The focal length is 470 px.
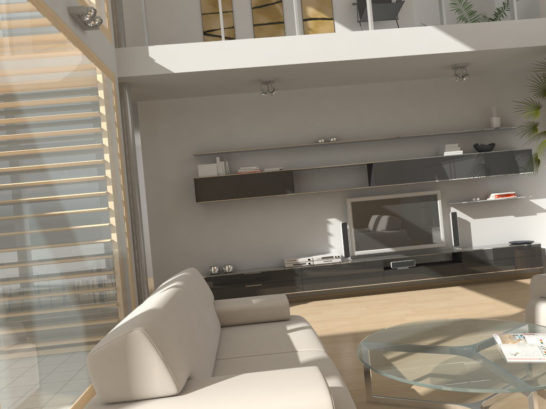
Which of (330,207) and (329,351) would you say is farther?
(330,207)

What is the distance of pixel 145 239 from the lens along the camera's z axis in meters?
9.69

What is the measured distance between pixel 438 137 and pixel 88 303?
474 centimetres

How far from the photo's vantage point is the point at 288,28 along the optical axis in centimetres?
608

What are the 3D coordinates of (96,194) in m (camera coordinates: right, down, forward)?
(-1.42, -0.08, 3.81)

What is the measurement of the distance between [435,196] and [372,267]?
4.14 feet

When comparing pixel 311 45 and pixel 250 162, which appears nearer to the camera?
pixel 311 45

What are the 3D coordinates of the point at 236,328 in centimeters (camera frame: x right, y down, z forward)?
(-25, 84, 320)

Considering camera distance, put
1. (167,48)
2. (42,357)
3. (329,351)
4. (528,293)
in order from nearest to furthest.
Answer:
(42,357)
(329,351)
(167,48)
(528,293)

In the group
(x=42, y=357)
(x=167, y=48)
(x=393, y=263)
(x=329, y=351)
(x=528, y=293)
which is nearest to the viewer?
(x=42, y=357)

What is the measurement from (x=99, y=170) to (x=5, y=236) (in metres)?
1.70

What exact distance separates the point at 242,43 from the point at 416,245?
3.29 meters

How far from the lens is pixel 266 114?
238 inches

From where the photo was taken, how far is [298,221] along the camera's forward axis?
607cm

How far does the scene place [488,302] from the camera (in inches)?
198

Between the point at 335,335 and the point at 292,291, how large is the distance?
4.82ft

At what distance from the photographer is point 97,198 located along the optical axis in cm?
383

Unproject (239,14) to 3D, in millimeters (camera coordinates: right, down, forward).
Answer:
(-433, -2437, 6044)

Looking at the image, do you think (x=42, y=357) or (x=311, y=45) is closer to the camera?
(x=42, y=357)

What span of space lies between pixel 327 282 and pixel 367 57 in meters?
2.65

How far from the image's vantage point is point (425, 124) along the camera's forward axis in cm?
617

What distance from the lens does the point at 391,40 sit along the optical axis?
5035 mm

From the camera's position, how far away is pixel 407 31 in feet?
16.6
